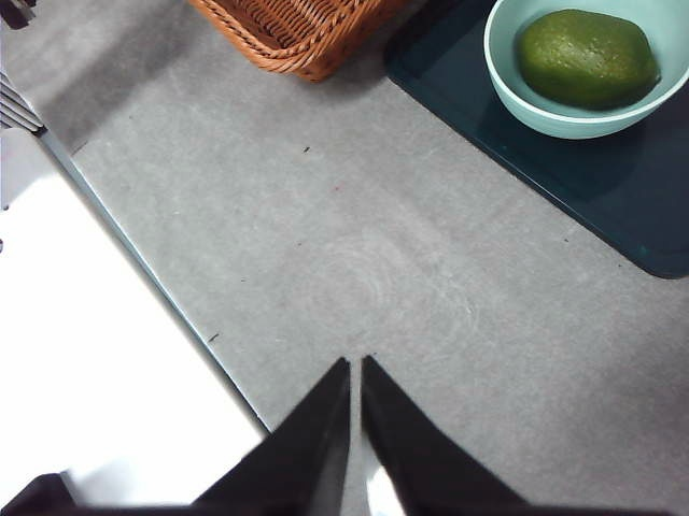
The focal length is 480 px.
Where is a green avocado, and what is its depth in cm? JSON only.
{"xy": [585, 59], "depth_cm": 29.0}
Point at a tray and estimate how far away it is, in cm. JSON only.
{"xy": [620, 183], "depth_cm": 31.4}
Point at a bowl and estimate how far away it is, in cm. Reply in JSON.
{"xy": [661, 18], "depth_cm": 29.7}
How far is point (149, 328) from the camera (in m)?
0.36
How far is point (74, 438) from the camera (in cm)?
35.2
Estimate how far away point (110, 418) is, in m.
0.35
